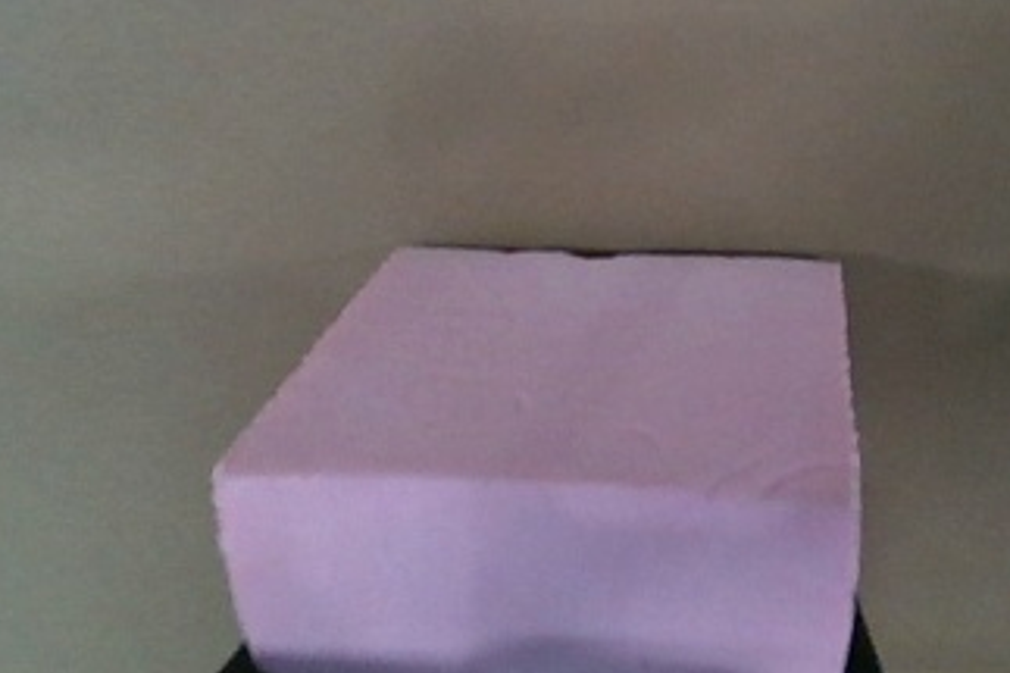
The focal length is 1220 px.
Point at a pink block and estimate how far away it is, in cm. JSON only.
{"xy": [545, 508], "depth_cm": 11.5}
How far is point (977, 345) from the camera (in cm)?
17.3
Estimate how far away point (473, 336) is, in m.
0.14
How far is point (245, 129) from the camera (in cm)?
16.3
